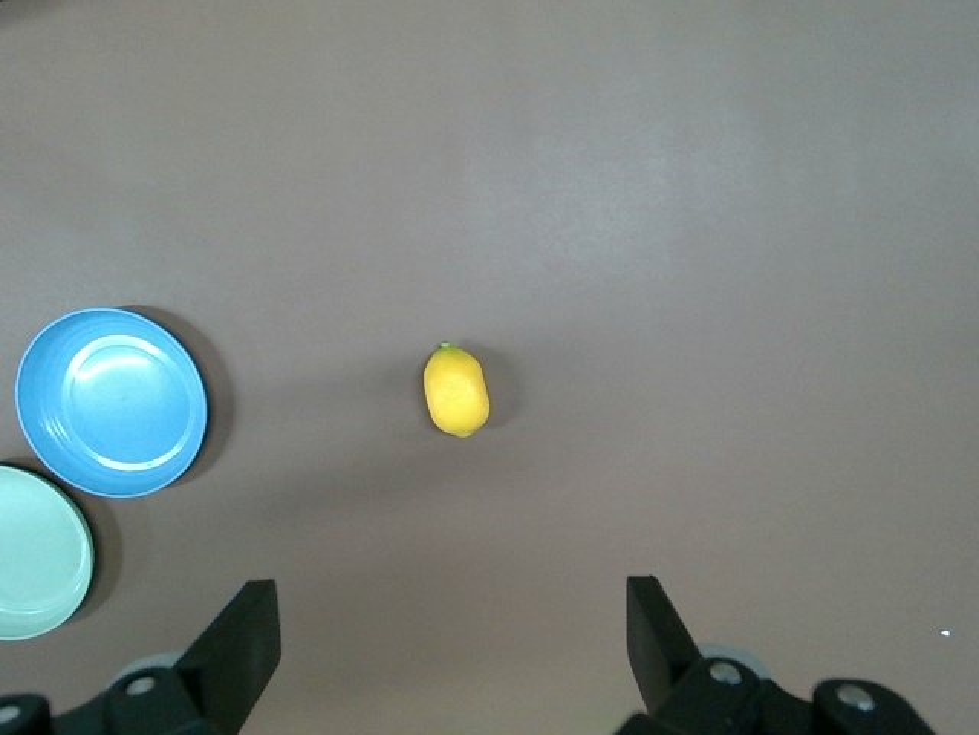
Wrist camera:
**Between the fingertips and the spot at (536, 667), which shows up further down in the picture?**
The spot at (536, 667)

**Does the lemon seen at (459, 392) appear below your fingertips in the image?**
No

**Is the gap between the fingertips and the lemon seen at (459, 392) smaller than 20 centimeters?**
No

